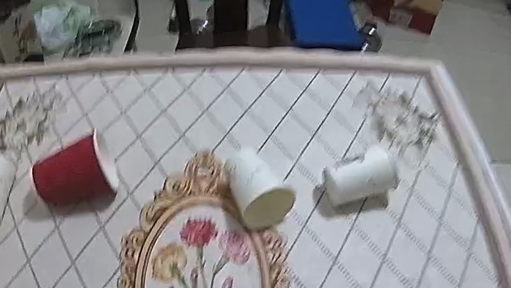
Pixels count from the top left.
So how long's the white paper cup near (x=262, y=196)?
Answer:
about 10.4 cm
need width of the white paper cup near (x=262, y=196)
Answer:
about 6.2 cm
What's the z-distance of the white paper cup near (x=262, y=196) from the camera?
Answer:
about 51.1 cm
